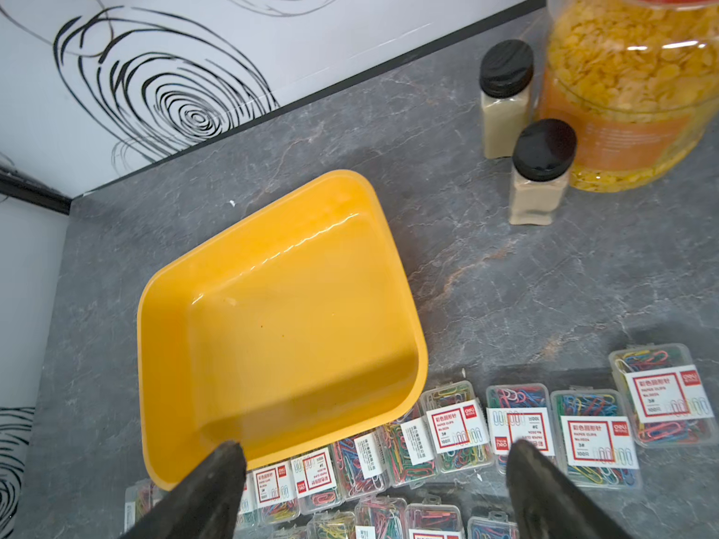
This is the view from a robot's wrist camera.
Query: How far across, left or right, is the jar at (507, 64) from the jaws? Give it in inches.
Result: right 4.2 inches
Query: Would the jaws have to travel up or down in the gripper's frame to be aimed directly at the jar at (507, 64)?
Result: up
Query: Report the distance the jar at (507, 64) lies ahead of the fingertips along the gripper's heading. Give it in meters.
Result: 0.242 meters
